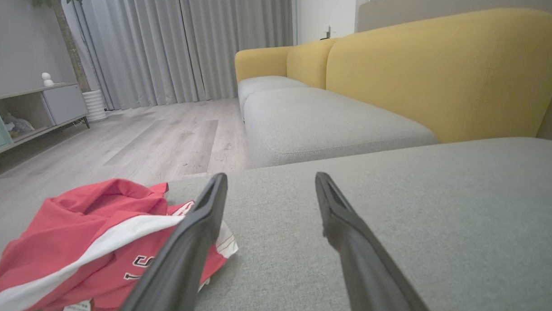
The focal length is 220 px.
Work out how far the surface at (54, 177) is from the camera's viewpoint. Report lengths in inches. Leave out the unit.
51.0
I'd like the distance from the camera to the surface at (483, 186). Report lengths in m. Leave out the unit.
0.318
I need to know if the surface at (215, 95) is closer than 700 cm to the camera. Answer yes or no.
yes
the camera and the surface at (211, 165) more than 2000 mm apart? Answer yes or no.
no
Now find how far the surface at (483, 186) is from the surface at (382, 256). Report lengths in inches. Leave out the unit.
14.8
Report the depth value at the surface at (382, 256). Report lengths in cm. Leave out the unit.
6.2
